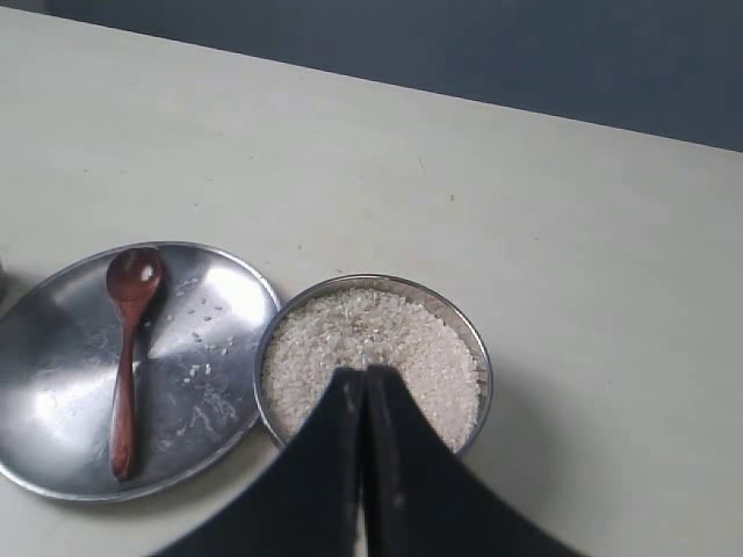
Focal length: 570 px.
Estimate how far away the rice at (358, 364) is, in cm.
33.7
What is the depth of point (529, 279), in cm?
47.5
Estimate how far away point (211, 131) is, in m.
0.59
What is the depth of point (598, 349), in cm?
43.0
